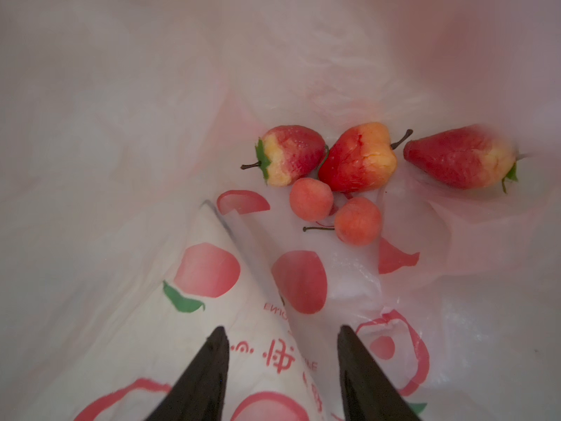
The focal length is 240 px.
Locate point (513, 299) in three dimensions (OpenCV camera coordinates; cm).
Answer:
(17.2, 6.2, 17.4)

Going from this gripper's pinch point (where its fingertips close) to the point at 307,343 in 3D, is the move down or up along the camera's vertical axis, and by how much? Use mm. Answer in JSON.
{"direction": "down", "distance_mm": 56}

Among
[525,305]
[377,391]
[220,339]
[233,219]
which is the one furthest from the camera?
[233,219]

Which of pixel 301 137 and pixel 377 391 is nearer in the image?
pixel 377 391

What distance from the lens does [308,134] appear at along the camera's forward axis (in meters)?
0.226

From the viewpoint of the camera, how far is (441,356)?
0.175m

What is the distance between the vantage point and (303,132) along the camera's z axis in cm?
22.6

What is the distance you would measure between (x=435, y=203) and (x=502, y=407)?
0.453ft

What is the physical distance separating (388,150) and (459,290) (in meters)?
0.118

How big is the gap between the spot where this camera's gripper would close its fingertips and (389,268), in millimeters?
141

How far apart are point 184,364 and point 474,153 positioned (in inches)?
11.39

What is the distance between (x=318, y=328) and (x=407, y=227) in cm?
11.3

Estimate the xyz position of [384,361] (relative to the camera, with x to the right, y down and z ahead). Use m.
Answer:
(0.080, 0.108, 0.183)

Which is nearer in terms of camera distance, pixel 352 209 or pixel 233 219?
pixel 352 209

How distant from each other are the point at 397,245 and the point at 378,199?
0.142 ft

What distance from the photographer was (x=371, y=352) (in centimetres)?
18.7

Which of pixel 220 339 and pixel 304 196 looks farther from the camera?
pixel 304 196

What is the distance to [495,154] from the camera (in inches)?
6.87

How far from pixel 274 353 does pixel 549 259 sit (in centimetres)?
21.4

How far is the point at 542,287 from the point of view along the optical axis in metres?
0.172

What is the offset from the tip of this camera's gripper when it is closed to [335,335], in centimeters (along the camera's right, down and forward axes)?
(4.5, 4.8, 10.1)

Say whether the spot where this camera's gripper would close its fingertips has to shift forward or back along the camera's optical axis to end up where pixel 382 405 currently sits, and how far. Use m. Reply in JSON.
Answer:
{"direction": "back", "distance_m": 0.036}

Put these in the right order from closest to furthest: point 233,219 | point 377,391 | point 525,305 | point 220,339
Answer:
1. point 377,391
2. point 220,339
3. point 525,305
4. point 233,219

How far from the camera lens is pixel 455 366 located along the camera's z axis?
0.171 metres

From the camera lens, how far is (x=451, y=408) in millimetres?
165

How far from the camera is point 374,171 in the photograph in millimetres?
199

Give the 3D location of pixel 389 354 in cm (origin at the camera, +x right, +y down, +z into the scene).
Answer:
(8.4, 10.4, 18.4)
